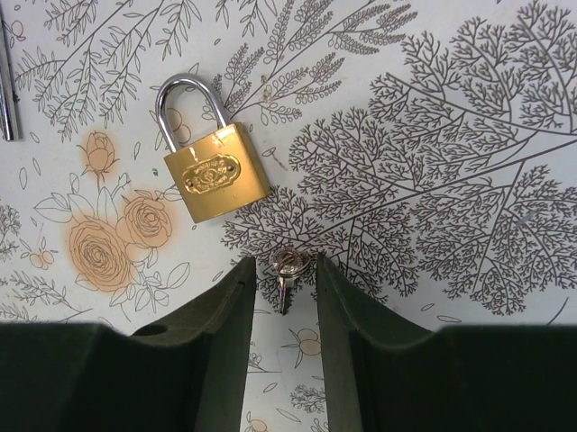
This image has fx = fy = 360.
1. I'd like the real length of the brass padlock, please. (Unit: centimeters)
5.7
